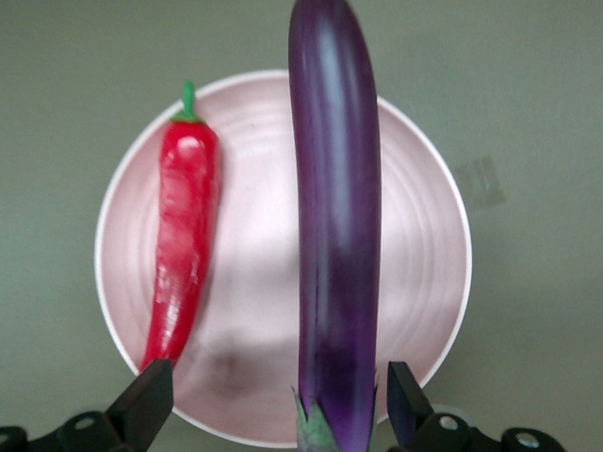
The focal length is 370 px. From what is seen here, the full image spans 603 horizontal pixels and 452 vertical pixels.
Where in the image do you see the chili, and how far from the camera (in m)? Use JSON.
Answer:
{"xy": [184, 241], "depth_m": 0.193}

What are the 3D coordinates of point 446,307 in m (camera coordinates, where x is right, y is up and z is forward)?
(0.075, -0.041, 0.193)

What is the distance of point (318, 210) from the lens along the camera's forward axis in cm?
16.2

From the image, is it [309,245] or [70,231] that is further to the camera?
[70,231]

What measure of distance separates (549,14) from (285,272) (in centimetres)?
21.1

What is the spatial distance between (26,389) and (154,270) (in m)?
0.115

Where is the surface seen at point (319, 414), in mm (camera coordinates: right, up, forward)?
(7, -83, 163)

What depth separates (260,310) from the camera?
8.41 inches

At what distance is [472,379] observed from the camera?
21.3 centimetres

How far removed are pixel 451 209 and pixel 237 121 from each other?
0.127 m

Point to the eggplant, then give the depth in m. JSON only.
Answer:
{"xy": [337, 235], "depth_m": 0.160}

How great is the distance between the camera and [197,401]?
0.202 metres

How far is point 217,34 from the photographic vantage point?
215mm

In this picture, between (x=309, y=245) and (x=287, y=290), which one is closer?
(x=309, y=245)

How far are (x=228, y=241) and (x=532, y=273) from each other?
178 millimetres

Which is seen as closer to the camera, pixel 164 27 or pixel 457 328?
pixel 457 328

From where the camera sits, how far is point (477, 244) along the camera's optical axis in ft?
0.693

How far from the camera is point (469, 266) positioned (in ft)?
0.609

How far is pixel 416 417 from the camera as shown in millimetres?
113
